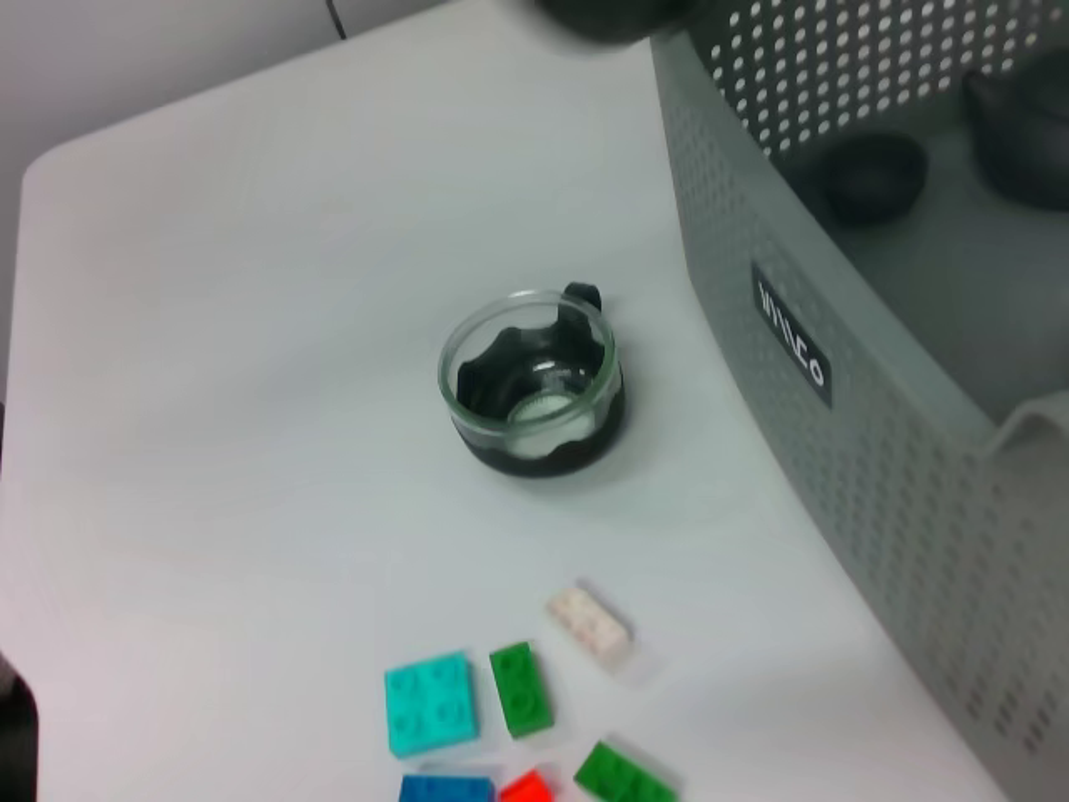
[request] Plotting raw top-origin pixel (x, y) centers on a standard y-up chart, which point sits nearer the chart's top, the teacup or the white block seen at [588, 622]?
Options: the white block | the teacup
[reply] the white block
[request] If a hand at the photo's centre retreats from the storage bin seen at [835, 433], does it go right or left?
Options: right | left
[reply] left
